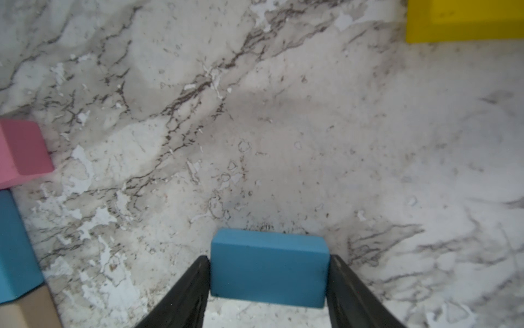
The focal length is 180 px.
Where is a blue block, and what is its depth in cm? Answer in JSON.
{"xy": [266, 267], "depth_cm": 8.7}
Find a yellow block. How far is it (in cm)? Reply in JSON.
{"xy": [439, 19], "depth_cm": 7.3}
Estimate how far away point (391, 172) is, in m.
0.094
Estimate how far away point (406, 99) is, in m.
0.090
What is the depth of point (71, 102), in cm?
10.1
